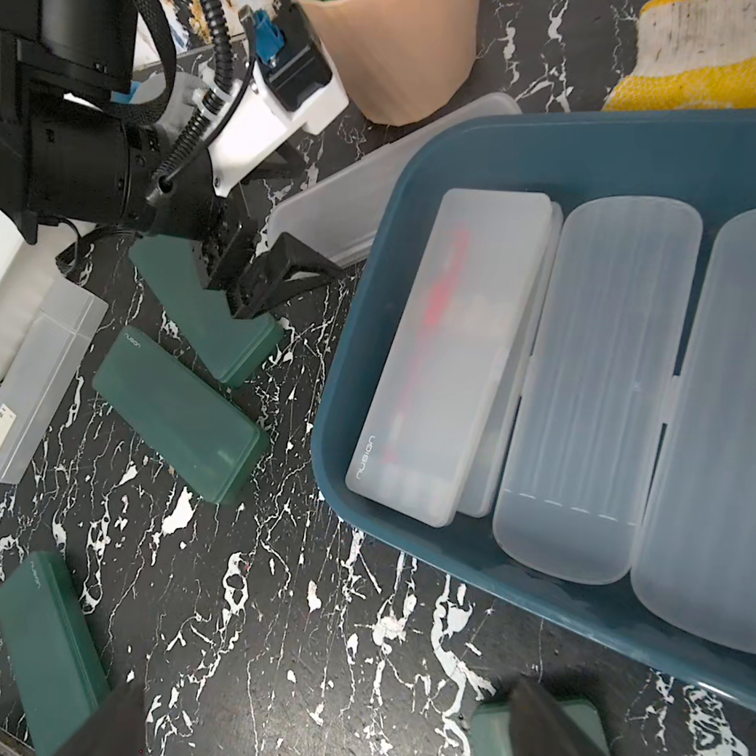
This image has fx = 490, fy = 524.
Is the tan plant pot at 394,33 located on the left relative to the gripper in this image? no
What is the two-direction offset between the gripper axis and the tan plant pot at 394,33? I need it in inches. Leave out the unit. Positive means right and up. [1.7, 6.5]
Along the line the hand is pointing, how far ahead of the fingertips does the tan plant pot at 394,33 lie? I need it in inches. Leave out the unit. 13.9
